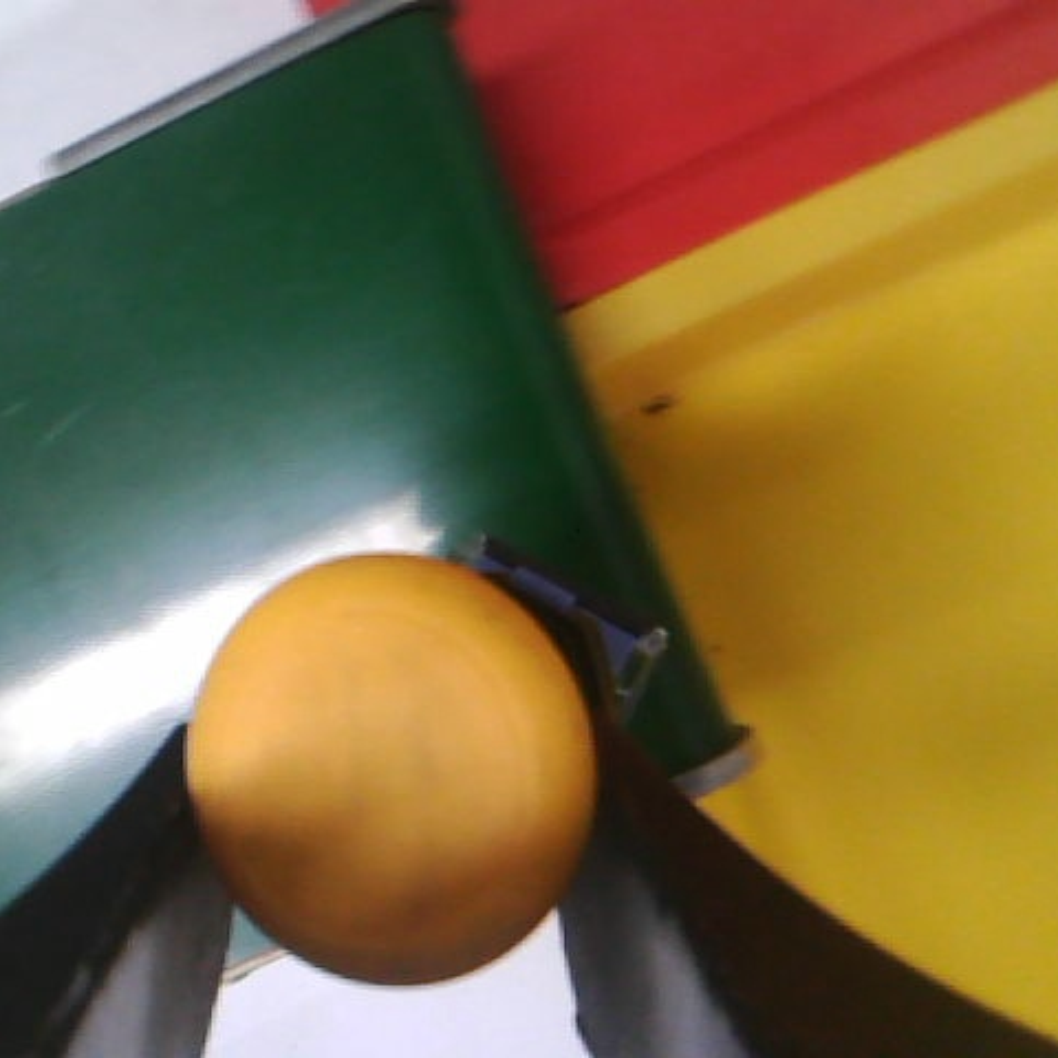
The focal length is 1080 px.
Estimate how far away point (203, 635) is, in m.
0.204
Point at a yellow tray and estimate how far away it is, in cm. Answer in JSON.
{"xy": [871, 620], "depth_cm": 25.3}
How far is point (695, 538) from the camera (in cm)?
25.8
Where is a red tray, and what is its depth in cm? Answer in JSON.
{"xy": [717, 122], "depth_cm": 25.7}
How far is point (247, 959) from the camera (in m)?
0.203
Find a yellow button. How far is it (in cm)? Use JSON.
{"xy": [391, 763], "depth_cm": 9.6}
